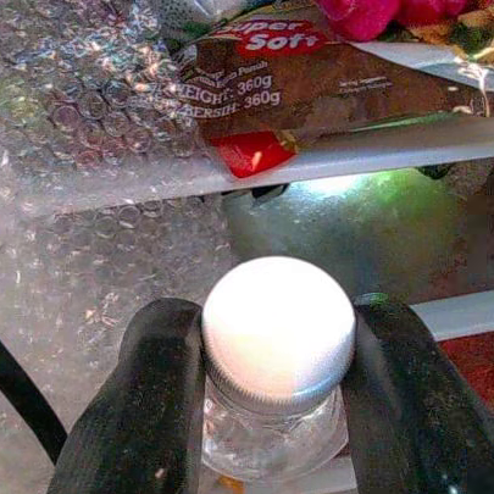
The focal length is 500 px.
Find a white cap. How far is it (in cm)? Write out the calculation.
Position in the image: (277, 316)
Edges: (278, 256), (278, 412)
Apparent size = 412 − 256 = 156 px
True size ≈ 2.8 cm
Distance = focal length × true size ÷ apparent size = 500 × 2.8 ÷ 156 = 9.0 cm
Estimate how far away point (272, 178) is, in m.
0.241
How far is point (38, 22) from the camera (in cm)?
18.7
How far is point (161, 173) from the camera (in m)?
0.232
